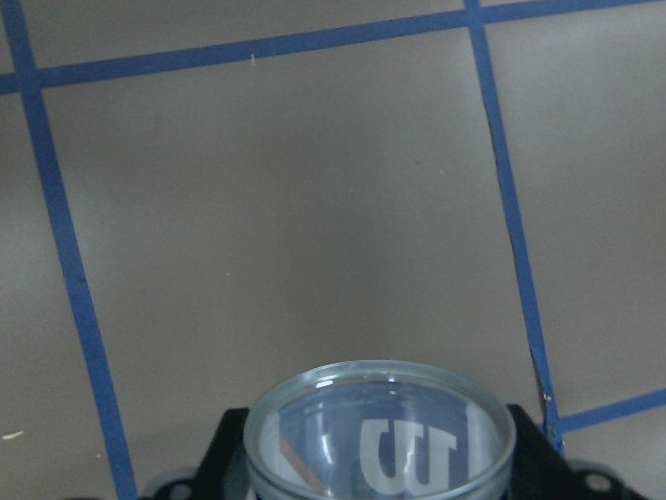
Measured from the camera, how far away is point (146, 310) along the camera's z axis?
249 mm

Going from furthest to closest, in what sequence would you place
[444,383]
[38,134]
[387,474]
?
[38,134] > [444,383] > [387,474]

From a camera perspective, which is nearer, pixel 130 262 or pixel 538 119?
pixel 130 262

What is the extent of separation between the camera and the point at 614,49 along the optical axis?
0.972 ft

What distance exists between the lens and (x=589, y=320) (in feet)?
0.97

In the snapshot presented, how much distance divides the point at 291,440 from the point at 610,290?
224mm

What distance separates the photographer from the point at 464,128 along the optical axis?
279 mm

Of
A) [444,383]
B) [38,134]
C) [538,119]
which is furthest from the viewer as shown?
[538,119]

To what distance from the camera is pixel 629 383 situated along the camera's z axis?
11.92 inches

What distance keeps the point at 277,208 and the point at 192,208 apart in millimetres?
44

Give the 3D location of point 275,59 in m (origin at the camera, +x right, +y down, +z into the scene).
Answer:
(-0.031, -0.102, 0.259)

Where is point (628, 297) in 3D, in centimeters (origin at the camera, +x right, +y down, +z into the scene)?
(18.4, 3.0, 30.1)

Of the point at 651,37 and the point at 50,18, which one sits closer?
the point at 50,18

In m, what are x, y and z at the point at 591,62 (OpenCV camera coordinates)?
(0.157, -0.114, 0.293)

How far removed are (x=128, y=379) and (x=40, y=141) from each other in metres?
0.13

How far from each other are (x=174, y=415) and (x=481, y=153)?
8.76 inches

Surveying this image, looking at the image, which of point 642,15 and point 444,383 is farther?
point 642,15

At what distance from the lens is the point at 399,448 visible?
19.7cm

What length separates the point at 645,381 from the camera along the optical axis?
0.30 metres

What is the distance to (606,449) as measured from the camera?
11.84 inches

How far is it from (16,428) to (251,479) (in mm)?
165

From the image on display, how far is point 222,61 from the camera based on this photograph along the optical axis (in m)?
0.25

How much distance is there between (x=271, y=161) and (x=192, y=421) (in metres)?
0.14
